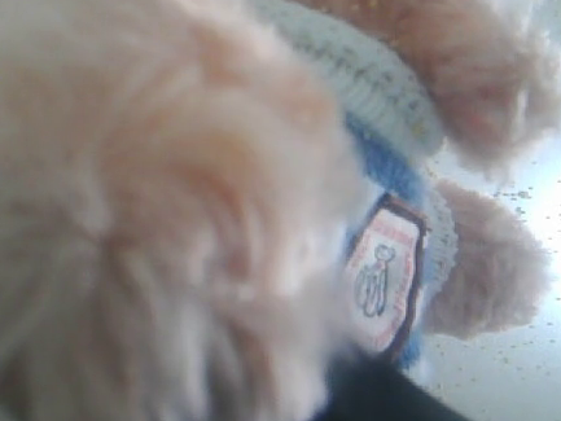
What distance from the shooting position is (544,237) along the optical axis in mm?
390

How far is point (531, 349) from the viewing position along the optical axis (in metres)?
0.38

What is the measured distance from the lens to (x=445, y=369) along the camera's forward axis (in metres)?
0.33

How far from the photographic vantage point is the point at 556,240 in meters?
0.40

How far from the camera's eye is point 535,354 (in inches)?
15.05

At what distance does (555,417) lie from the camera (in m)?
0.40

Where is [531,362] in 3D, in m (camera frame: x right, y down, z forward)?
(0.141, 0.085, 0.379)

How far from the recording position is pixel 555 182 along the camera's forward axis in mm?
399

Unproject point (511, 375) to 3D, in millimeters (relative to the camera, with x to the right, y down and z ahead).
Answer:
(125, 89, 366)

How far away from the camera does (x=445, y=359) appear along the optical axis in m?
0.33

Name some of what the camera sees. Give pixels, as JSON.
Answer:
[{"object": "fuzzy bear limb", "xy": [126, 222]}]
